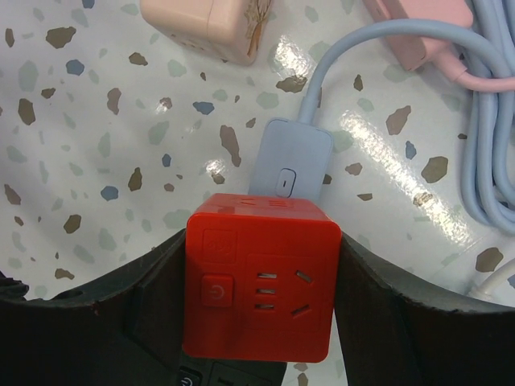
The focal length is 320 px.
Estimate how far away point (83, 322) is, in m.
0.06
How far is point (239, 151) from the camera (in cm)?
22.8
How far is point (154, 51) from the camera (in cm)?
22.9
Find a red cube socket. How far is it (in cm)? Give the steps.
Position in the image: (261, 253)
Edge pixels: (186, 274), (334, 283)
Apparent size = √((334 - 186)² + (283 - 274)²) = 148 px
Real size ≈ 5.6 cm
Distance = focal length × real size / apparent size = 320 × 5.6 / 148 = 12.1 cm
